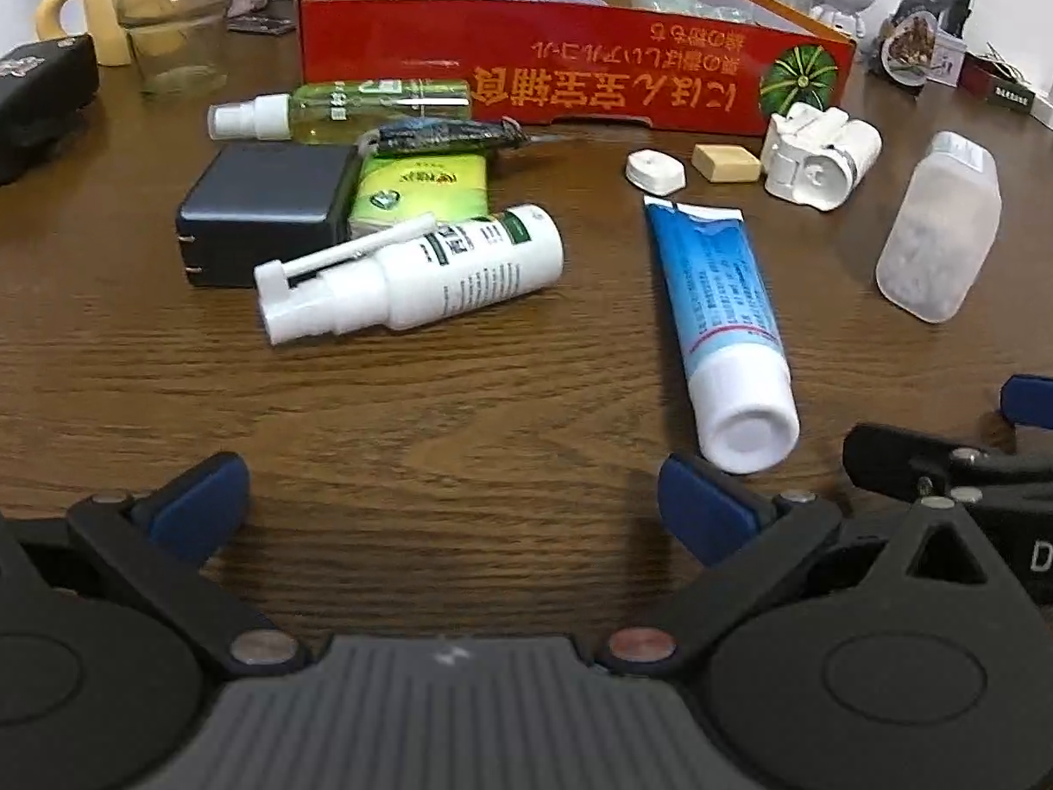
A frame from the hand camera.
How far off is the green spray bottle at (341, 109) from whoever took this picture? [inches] 11.4 in.
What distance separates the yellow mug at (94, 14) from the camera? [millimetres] 409 mm.
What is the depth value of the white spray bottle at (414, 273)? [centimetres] 18.8 cm.
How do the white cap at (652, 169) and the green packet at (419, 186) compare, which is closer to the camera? The green packet.
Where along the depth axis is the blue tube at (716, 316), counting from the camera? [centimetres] 17.9 cm.
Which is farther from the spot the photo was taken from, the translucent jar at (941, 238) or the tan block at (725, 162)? The tan block.
